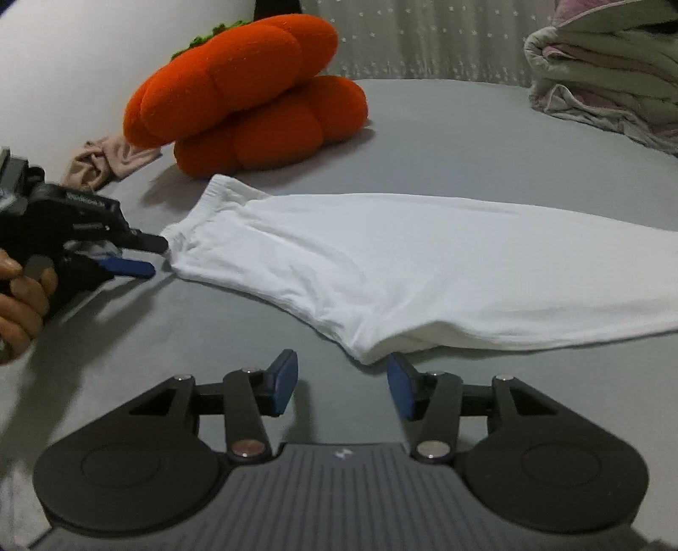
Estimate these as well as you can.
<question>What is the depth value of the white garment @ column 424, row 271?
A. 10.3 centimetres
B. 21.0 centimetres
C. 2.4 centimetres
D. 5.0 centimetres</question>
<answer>B</answer>
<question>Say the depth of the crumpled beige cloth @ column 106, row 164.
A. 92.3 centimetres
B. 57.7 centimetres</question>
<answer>B</answer>
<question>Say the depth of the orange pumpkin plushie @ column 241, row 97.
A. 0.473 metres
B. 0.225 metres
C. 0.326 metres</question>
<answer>C</answer>
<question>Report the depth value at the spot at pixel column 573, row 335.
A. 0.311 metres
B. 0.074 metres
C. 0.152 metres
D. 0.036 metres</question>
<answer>C</answer>
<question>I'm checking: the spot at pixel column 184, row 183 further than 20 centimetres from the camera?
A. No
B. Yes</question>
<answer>B</answer>
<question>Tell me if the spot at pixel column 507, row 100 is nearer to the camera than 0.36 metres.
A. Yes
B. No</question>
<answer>B</answer>
